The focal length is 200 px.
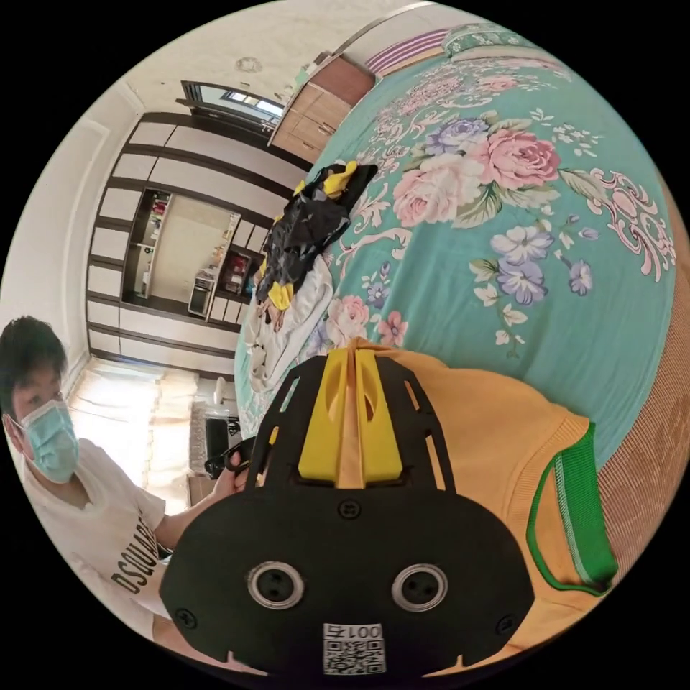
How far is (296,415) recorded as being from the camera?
0.253 ft

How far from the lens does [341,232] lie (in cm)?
35.5

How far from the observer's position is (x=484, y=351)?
0.145m

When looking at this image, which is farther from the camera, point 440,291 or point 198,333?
point 198,333

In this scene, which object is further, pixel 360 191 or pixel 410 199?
pixel 360 191

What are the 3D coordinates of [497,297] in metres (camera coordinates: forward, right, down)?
(0.140, 0.128, -0.047)

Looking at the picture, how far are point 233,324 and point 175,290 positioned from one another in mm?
1179

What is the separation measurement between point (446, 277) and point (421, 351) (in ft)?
0.260

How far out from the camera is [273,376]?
476 millimetres

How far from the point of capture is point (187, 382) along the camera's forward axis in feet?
8.435

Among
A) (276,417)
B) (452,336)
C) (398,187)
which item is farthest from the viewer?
(398,187)

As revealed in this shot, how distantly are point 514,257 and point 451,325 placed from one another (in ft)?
0.287

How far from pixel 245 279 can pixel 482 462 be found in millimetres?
3220

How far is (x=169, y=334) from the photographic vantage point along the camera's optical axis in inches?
91.70

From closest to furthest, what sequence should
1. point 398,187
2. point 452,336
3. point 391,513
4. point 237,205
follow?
point 391,513
point 452,336
point 398,187
point 237,205

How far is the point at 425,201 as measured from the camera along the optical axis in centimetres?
20.9

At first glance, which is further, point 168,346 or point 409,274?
point 168,346

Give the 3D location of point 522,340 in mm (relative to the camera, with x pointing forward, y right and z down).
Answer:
(121, 136, -9)

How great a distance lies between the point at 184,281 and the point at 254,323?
9.773 ft

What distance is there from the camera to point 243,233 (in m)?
2.213

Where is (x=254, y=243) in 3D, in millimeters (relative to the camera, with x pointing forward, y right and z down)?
(2354, -1258, -1484)

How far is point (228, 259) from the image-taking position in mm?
2426

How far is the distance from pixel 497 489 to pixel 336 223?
454mm
